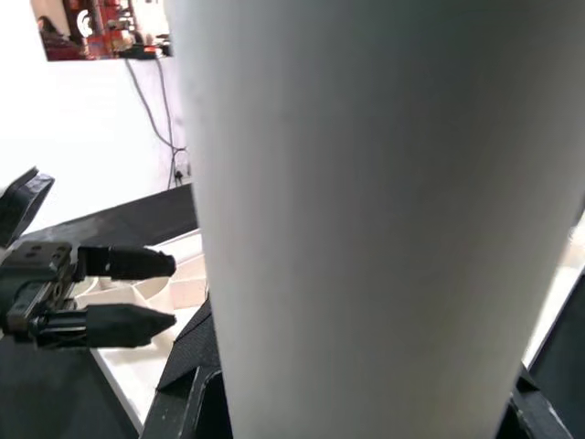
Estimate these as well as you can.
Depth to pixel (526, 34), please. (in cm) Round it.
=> Roughly 4 cm
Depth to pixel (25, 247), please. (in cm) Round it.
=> Roughly 25 cm
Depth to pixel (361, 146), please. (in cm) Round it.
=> Roughly 5 cm
